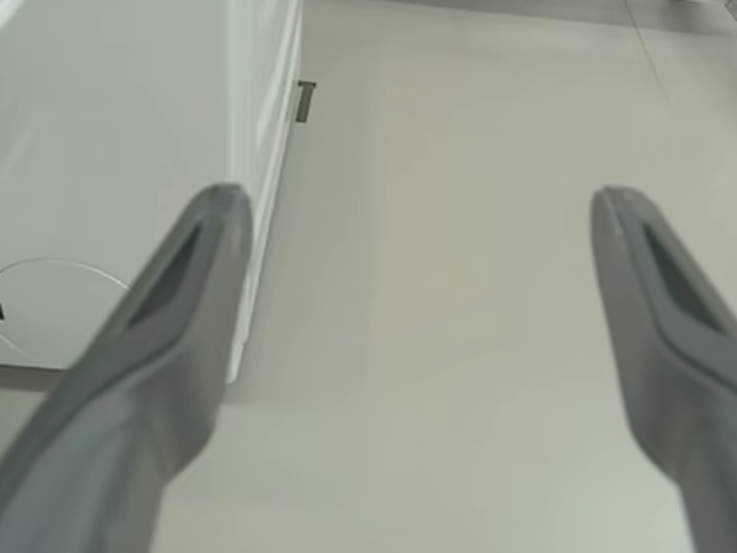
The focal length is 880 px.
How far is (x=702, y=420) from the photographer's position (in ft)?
0.252

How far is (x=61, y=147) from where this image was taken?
0.462 metres

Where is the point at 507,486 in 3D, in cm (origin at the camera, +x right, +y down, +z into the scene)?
(9.2, 13.6, 60.4)

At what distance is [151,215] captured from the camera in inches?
19.48

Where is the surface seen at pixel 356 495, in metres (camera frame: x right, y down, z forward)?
(-0.007, 0.138, 0.589)

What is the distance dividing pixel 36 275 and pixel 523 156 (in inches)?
19.90

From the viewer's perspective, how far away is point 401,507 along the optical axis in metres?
0.587

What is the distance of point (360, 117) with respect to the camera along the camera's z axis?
889mm

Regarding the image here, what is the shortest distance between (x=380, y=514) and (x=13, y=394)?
10.20 inches

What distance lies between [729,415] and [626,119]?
0.922m

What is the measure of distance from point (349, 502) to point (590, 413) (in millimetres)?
190

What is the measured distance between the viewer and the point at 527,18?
1087mm

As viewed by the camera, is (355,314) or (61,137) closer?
(61,137)

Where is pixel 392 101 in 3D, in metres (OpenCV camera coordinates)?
(0.025, -0.186, 0.914)

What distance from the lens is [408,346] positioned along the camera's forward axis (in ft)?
2.230

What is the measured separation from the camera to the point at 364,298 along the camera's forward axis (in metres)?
0.710

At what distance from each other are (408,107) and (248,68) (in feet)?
1.464

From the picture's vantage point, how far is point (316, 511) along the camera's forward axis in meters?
0.580

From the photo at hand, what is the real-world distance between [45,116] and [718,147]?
2.368 feet
